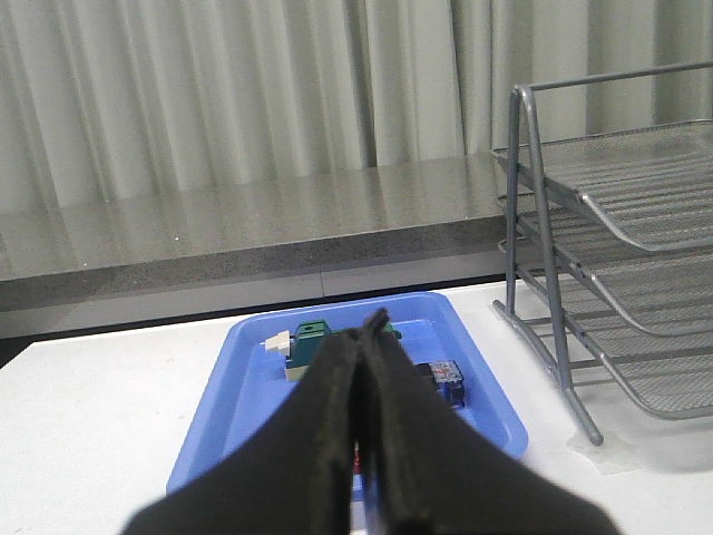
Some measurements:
Which of the two, the spot at (140, 319) or the spot at (59, 22), is further from the camera? -> spot at (59, 22)
the spot at (305, 66) further than 3 m from cam
Return a boolean. -> False
depth from camera for the spot at (103, 197)
(Unit: m) Digits only. -> 1.29
depth from camera for the spot at (136, 107)
(Unit: m) Digits only. -> 1.20
How far from the camera would you say the spot at (358, 67) is? (Unit: m) Digits only. -> 1.16
Next, the distance between the spot at (103, 197) and the spot at (136, 107). (Unit: m) Digits only. -> 0.24
Let me know the depth of the spot at (538, 57). (Unit: m) Digits only. -> 1.14
Between the spot at (59, 22) and the spot at (305, 66), how far is it? (Unit: m) Digits only. -> 0.54
